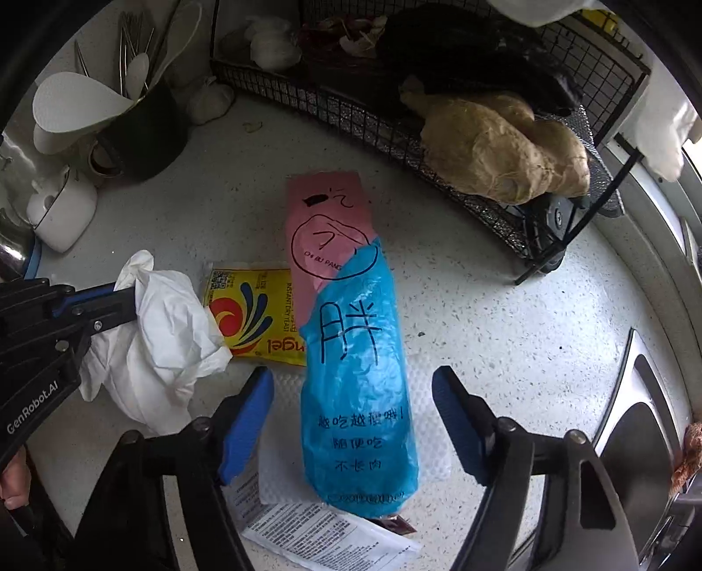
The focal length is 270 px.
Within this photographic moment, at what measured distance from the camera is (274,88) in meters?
0.173

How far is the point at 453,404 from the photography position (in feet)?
0.286

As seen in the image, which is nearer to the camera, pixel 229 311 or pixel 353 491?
pixel 353 491

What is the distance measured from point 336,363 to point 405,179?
0.149 meters

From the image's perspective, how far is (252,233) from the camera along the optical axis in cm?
17.1

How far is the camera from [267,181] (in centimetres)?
18.3

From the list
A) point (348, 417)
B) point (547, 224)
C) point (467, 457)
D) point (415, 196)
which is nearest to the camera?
point (467, 457)

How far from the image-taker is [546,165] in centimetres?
8.5

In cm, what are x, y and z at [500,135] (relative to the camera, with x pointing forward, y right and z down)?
(8.2, 6.0, -6.7)

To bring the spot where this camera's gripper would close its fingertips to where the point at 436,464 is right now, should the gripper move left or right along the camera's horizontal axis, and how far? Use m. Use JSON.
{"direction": "right", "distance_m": 0.036}

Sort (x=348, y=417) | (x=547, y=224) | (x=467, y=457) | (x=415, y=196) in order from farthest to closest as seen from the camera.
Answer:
(x=415, y=196), (x=547, y=224), (x=348, y=417), (x=467, y=457)

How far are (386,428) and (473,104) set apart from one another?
141mm

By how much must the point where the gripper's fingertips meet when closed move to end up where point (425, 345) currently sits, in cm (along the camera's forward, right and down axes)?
(1.9, 4.1, -1.0)

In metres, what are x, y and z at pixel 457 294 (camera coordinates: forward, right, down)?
(0.157, 0.065, -0.003)

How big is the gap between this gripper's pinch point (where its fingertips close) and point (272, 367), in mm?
49

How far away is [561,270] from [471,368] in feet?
0.372

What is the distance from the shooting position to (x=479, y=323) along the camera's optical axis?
152 millimetres

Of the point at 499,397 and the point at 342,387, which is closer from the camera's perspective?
the point at 342,387

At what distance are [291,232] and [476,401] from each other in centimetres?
10.7

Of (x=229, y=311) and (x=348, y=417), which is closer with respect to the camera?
(x=348, y=417)

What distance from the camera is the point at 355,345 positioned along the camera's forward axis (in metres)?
0.098

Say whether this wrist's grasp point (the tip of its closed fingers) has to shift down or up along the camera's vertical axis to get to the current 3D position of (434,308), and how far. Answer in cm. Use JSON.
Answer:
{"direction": "up", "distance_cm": 3.1}

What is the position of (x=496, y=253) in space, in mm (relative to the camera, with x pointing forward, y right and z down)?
(165, 99, -32)

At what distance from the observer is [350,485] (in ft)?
0.285

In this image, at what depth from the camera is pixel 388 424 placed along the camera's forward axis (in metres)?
0.092

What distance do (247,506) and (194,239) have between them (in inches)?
7.25
